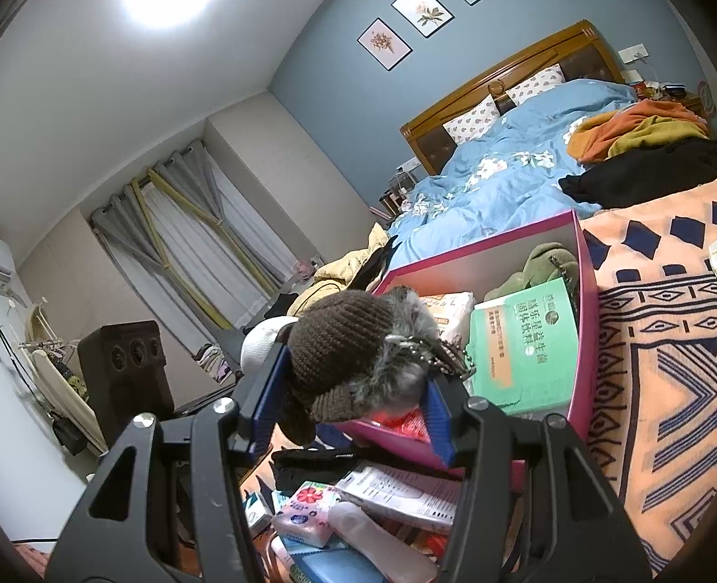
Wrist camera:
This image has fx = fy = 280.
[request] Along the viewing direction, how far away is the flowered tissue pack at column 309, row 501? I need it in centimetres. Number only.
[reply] 22.4
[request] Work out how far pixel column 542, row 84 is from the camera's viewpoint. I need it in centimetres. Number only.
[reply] 101.8
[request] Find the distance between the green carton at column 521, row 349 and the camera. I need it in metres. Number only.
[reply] 0.201
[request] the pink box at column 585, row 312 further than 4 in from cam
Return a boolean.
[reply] true
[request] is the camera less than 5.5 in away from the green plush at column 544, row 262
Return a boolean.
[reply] false
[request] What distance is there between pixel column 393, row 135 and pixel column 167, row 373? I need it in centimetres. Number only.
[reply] 266.0
